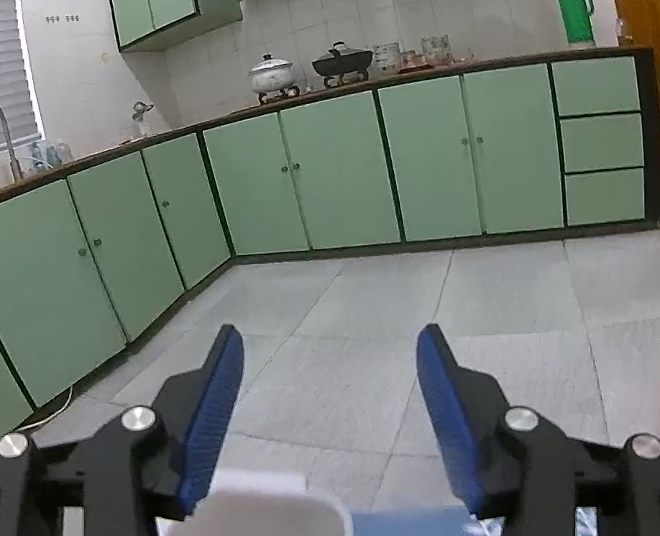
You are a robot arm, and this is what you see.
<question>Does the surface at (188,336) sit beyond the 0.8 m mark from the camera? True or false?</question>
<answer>True.</answer>
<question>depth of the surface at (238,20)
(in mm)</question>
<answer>Approx. 2295 mm.</answer>
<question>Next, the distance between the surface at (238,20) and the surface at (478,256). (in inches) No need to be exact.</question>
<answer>Approx. 76 in.</answer>
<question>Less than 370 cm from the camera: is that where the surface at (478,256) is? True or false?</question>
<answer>True.</answer>
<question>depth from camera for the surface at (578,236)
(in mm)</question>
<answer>Approx. 1674 mm.</answer>
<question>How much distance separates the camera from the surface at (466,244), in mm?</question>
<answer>Approx. 1884 mm.</answer>
